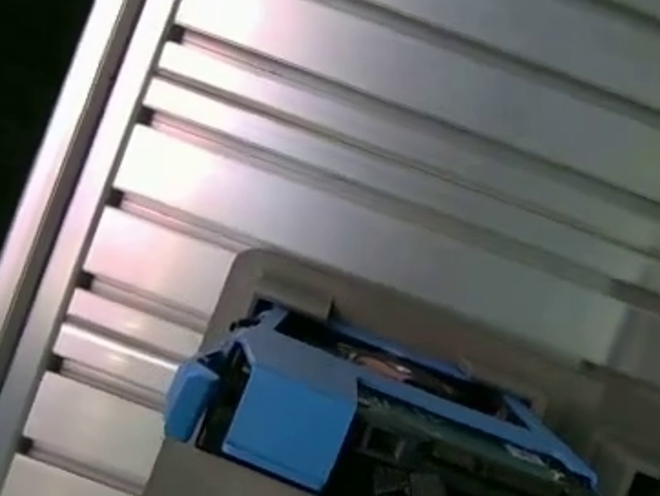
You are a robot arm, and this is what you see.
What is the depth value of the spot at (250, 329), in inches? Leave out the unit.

8.3

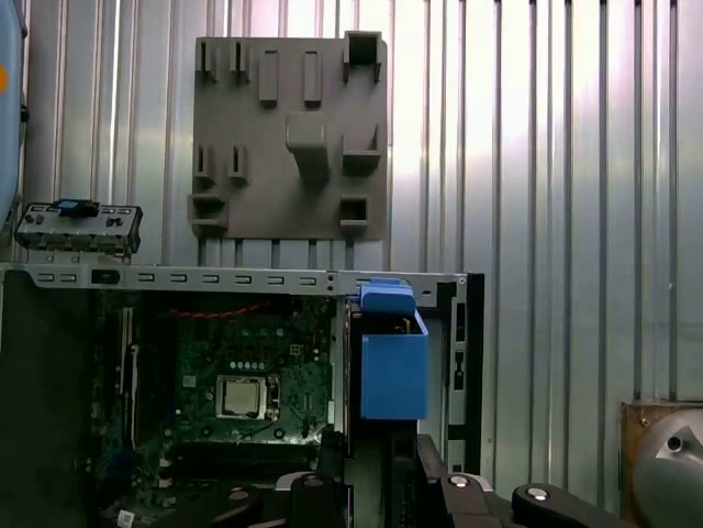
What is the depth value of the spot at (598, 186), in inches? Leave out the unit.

18.7

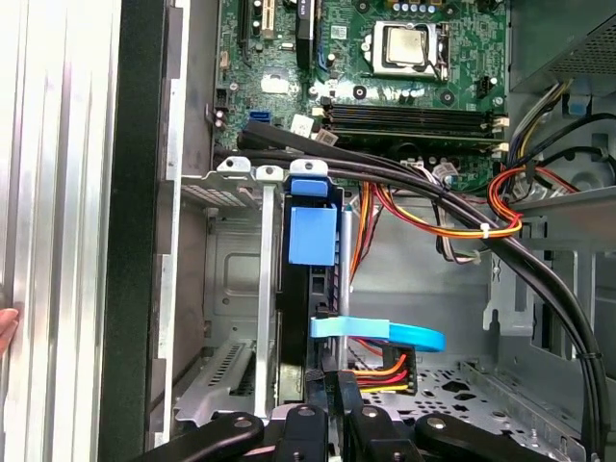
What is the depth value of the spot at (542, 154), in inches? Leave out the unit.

12.4

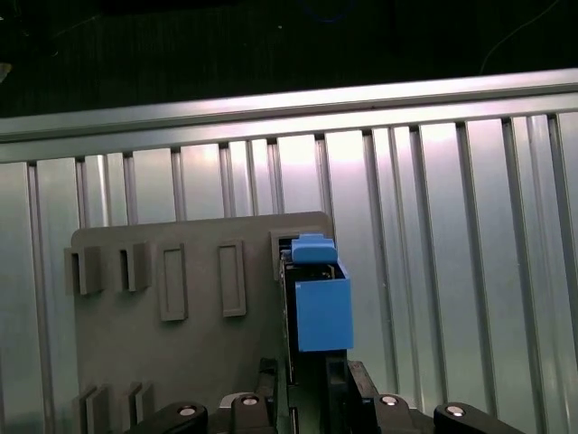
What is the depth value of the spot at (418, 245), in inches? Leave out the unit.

11.6

